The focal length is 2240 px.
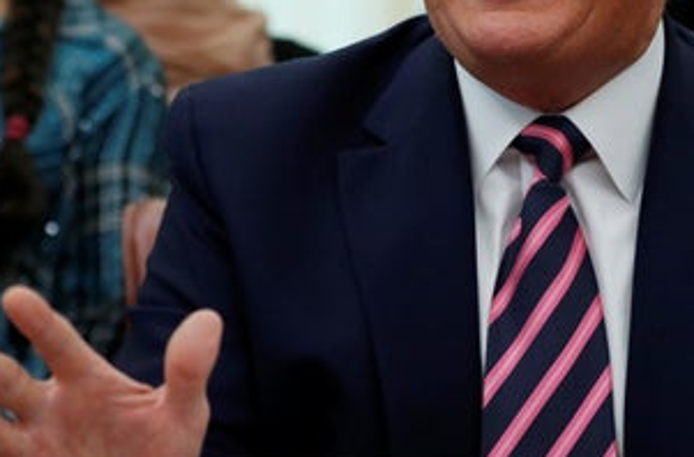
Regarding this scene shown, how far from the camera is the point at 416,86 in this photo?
2.02 metres

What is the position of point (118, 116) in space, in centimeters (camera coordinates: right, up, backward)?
(-29, 15, -292)

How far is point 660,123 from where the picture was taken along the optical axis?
1.98 meters

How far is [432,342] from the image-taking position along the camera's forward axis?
1.82 meters

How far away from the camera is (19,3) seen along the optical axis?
2981mm

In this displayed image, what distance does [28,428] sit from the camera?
60.1 inches

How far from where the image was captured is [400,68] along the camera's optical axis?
6.84 ft

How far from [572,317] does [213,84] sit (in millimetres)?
411

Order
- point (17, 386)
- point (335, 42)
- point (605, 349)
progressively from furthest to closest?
point (335, 42)
point (605, 349)
point (17, 386)

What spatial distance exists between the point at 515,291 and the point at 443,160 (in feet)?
0.50

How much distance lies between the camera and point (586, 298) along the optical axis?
185 centimetres

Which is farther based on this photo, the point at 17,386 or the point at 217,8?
the point at 217,8

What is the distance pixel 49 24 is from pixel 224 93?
99 centimetres

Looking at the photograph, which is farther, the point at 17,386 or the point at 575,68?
the point at 575,68

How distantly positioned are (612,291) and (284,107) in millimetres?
346

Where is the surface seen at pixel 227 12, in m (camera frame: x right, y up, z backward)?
(-0.18, 0.33, -3.43)

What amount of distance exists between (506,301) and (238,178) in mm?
266

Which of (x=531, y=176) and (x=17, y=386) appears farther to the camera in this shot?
(x=531, y=176)

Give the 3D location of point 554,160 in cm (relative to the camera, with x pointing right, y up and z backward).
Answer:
(18, 6, -193)

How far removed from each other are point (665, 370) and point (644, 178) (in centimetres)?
21

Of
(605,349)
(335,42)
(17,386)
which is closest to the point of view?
(17,386)

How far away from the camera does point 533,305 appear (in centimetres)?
185

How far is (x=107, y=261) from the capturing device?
2848 millimetres
